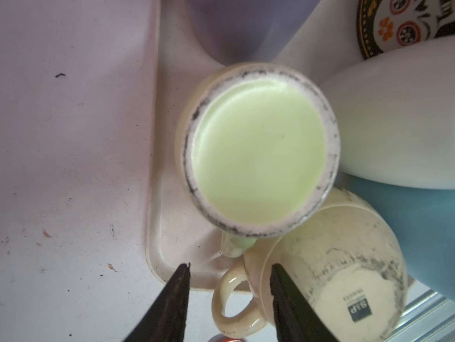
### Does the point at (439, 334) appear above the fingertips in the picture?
No.

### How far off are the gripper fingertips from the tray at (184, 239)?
9.8cm from the fingertips.

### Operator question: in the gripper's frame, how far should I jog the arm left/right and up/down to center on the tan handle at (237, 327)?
Move the gripper 0.6cm to the right and 5.9cm down.

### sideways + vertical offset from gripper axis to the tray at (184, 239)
To center the tray at (184, 239) on the tool axis, the gripper moves 4.2cm to the left and 5.0cm down.

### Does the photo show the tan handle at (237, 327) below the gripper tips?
Yes.

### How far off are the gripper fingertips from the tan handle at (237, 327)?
6.0cm from the fingertips.

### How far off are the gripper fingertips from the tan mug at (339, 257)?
5.6cm from the fingertips.

